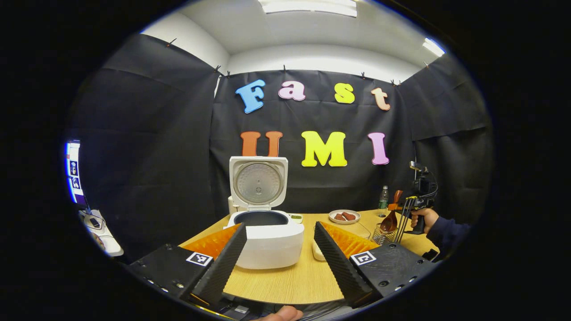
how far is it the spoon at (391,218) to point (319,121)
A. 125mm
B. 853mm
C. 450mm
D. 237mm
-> B. 853mm
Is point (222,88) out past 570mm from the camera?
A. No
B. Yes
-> B. Yes
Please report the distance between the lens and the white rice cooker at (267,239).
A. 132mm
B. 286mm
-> B. 286mm
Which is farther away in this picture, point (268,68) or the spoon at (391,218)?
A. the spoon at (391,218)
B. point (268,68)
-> B. point (268,68)
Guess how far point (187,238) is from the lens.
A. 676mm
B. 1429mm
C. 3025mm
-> A. 676mm
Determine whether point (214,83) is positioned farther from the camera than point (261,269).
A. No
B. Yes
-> B. Yes
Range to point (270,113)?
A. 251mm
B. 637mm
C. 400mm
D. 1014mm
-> D. 1014mm
